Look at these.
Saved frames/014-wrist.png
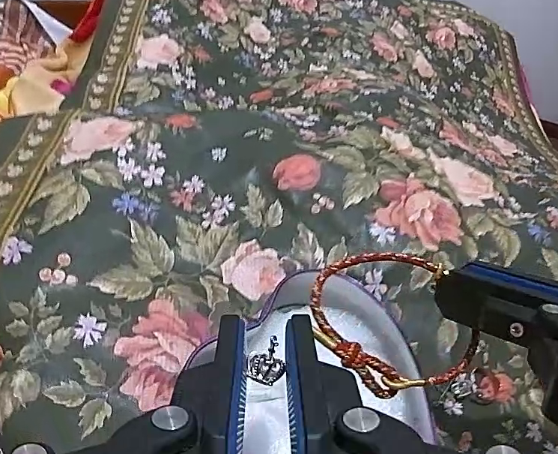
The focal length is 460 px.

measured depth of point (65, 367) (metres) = 0.165
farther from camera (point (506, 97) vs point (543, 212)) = point (506, 97)
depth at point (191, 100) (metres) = 0.436
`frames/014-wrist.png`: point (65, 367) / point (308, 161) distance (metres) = 0.170
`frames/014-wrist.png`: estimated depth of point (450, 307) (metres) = 0.147
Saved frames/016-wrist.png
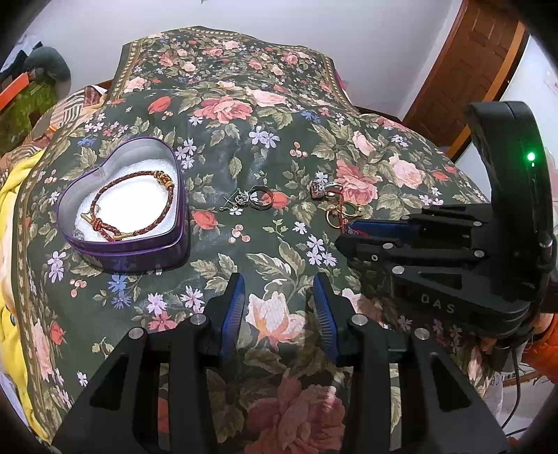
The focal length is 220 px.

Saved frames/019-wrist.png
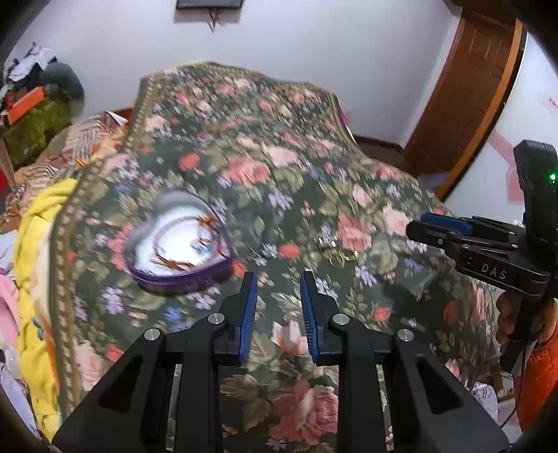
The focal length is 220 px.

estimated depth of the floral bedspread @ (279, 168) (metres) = 0.275
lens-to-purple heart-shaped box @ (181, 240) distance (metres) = 0.172
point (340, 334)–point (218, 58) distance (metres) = 1.472
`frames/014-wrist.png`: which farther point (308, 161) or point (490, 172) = point (490, 172)
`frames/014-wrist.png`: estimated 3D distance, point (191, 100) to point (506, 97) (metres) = 0.553
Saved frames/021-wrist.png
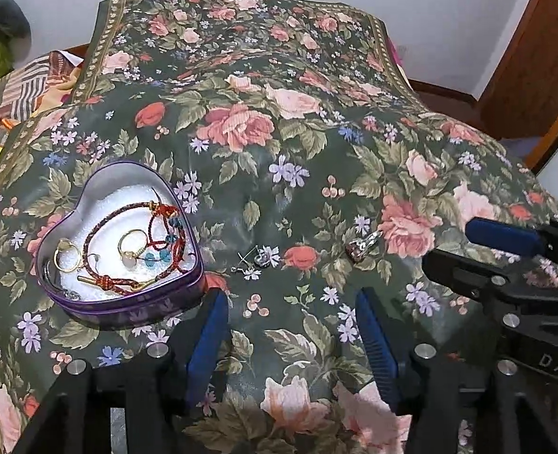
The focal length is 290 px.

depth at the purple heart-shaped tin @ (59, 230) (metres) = 0.133
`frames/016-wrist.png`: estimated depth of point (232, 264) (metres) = 0.128
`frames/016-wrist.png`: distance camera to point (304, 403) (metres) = 0.086
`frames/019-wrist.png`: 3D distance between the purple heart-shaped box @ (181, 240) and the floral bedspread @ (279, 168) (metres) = 0.160
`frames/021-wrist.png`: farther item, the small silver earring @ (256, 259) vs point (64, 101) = point (64, 101)
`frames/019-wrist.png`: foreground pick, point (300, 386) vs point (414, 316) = point (300, 386)
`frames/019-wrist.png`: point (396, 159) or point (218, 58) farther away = point (396, 159)
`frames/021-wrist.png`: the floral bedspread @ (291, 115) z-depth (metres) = 0.238
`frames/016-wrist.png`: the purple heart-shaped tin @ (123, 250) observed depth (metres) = 0.091
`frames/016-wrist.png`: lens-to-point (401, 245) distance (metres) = 0.120
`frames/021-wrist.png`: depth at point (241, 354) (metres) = 0.141
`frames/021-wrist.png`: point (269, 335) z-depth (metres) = 0.150
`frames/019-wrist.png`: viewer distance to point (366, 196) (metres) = 0.288
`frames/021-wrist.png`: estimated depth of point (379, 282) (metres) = 0.183
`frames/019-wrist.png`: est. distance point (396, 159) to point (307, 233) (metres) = 2.080
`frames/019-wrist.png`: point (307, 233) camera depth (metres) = 0.241
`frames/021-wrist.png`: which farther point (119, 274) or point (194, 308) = point (194, 308)
